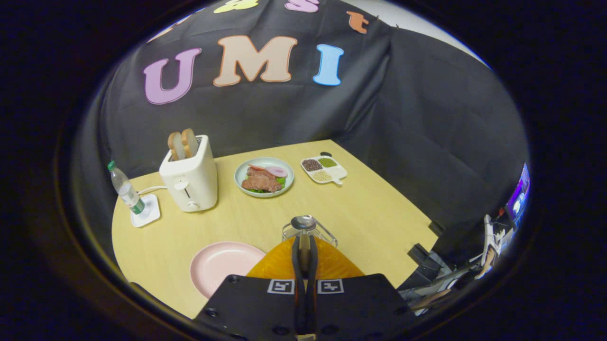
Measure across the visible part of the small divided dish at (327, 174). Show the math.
Actual size ≈ 17.3 cm
Edges: (302, 168), (346, 171)
Size in pixels = sqrt((346 - 302)^2 + (171 - 168)^2) = 44 px
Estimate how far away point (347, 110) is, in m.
0.80
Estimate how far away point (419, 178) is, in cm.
80.1
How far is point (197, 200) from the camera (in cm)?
32.6
